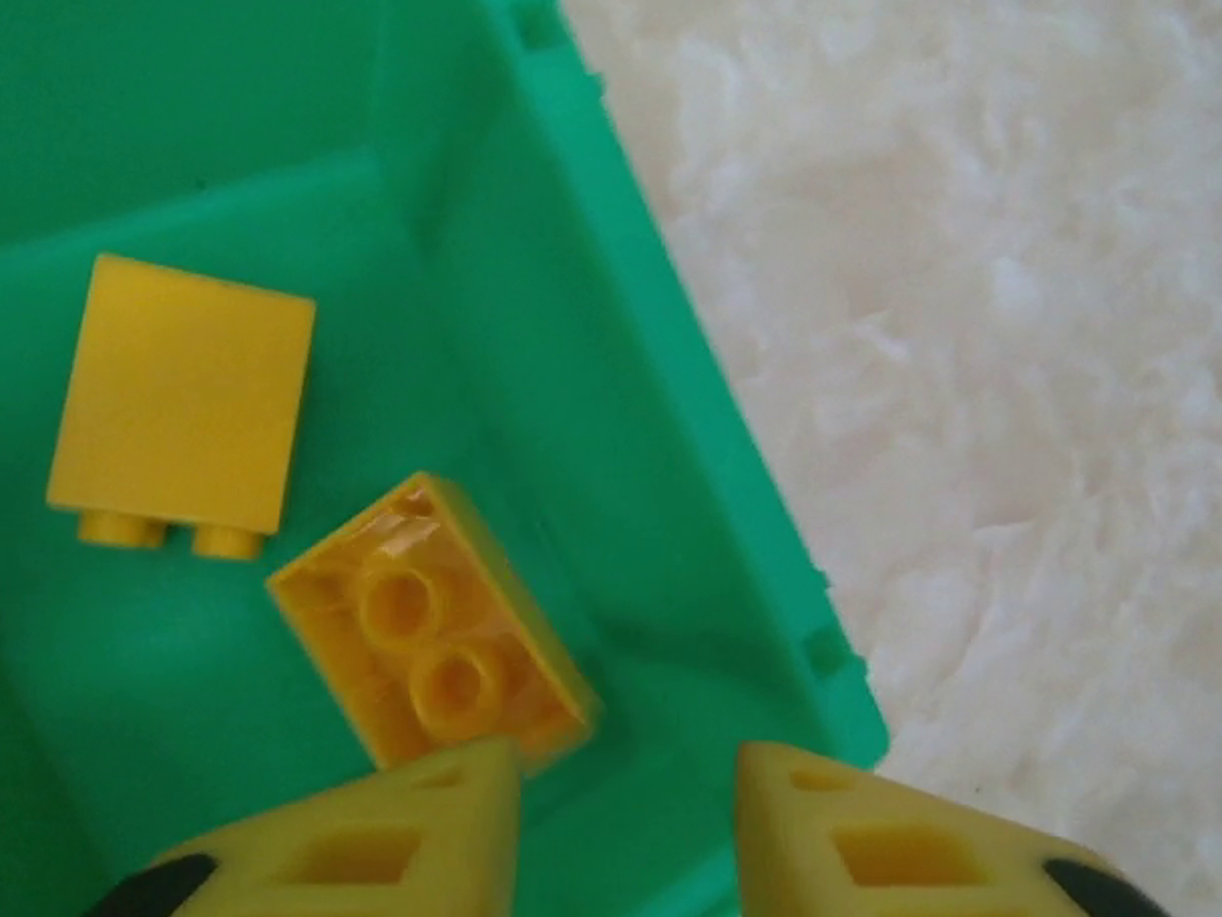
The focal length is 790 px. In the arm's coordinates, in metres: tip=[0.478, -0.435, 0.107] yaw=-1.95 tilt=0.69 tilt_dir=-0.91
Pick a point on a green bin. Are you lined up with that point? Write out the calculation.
Green bin: at (402, 161)
Spot straight below the gripper: (531, 724)
Error right in the picture ≈ -0.024 m
Error up in the picture ≈ 0.103 m
Picture right, in the arm's axes = (cos(yaw), sin(yaw)) = (cos(-1.95), sin(-1.95)) = (-0.370, -0.929)
Picture up, in the arm's axes = (-sin(yaw), cos(yaw)) = (0.929, -0.370)
Move = error right · picture right + error up · picture up = -0.024 · (-0.370, -0.929) + 0.103 · (0.929, -0.370) = (0.105, -0.016) m
New position = tip + move = (0.478, -0.435) + (0.105, -0.016) = (0.583, -0.451) m
Distance to move = √(0.105² + (-0.016)²) = 0.106 m
Lined up (within 0.02 m)? 0.106 ≥ 0.02, so no
